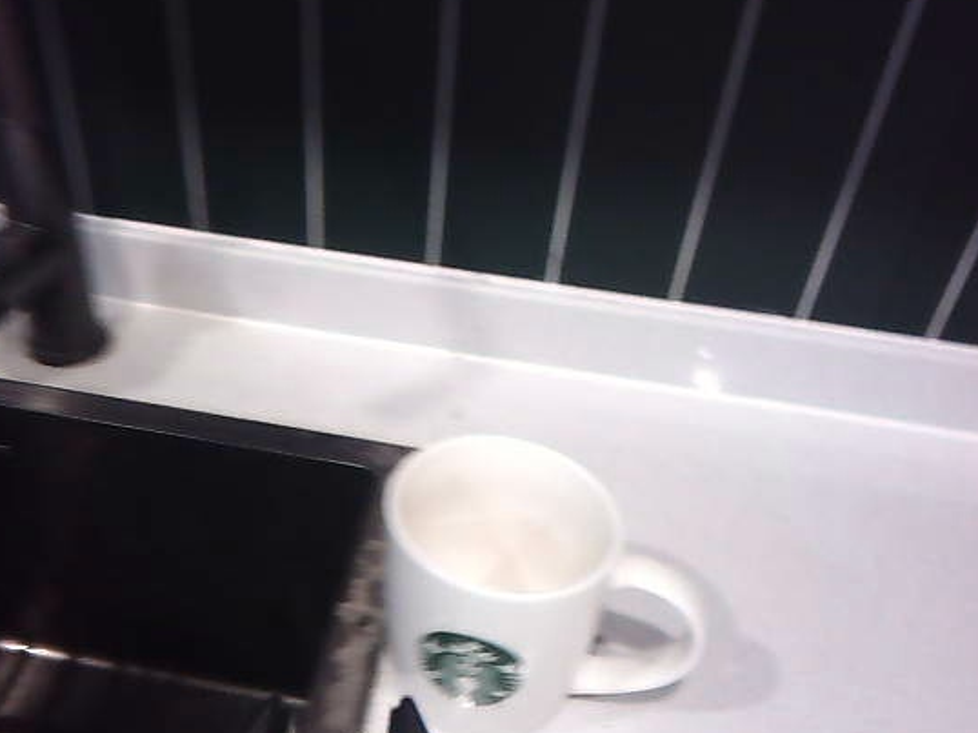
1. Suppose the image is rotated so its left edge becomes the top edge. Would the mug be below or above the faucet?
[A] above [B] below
[B] below
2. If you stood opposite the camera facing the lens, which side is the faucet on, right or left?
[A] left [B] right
[B] right
